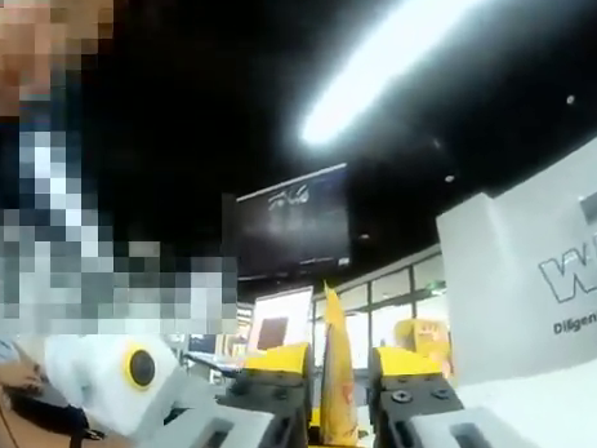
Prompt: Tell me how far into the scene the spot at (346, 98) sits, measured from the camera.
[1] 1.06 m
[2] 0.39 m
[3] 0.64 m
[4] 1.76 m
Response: [4]

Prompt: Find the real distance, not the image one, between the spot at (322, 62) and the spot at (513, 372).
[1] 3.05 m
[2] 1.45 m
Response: [1]

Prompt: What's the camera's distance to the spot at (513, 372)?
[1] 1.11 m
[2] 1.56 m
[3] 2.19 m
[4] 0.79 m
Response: [2]

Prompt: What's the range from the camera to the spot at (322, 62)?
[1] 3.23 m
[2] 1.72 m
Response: [2]

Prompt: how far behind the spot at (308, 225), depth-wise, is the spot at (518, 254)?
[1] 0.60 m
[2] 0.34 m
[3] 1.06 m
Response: [3]

